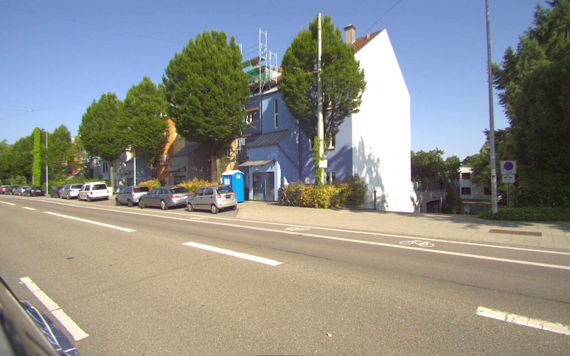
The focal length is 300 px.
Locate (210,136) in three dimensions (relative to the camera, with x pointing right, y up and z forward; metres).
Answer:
(-5.29, 3.02, 22.48)

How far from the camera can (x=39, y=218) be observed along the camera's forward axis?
43.9ft

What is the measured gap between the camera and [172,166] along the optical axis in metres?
34.3

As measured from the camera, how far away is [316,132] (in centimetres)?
1784

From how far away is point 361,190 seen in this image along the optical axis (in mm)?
18509

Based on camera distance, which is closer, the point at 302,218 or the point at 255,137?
the point at 302,218

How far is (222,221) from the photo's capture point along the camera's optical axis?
1282cm

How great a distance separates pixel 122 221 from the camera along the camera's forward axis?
12.0 metres

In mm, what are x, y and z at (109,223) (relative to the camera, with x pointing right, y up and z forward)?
(-6426, -1708, 11154)

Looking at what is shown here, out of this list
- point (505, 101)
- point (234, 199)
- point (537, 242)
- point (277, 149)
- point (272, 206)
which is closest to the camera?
point (537, 242)

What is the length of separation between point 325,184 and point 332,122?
353 cm

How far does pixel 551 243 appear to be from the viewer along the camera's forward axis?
731 centimetres

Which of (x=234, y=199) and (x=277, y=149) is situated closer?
(x=234, y=199)

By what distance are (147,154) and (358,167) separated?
74.1ft

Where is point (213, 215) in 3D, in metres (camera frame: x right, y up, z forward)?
(-3.54, -1.99, 15.68)

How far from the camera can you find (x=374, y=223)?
37.5 feet

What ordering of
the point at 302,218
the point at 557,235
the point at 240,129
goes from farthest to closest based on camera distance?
the point at 240,129, the point at 302,218, the point at 557,235

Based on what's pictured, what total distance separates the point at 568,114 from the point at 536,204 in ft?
11.5

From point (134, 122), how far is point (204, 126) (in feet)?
37.7

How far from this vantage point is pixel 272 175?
2332 cm

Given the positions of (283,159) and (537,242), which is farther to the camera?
(283,159)

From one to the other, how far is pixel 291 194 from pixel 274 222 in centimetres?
480

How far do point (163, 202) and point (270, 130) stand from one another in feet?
29.9
